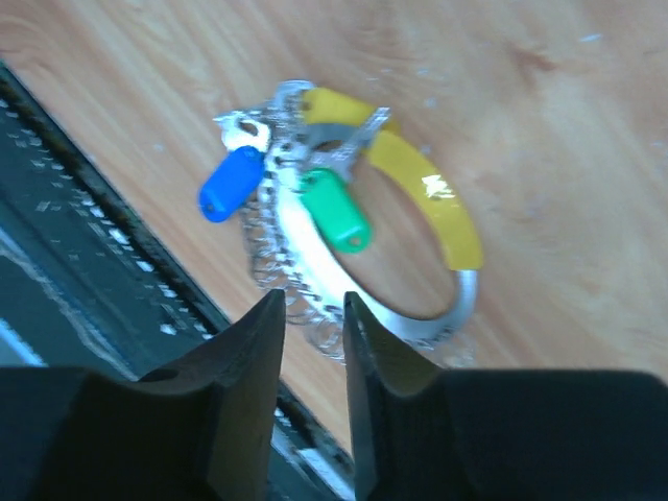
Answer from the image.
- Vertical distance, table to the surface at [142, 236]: 0.0 in
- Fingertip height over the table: 2.7 in
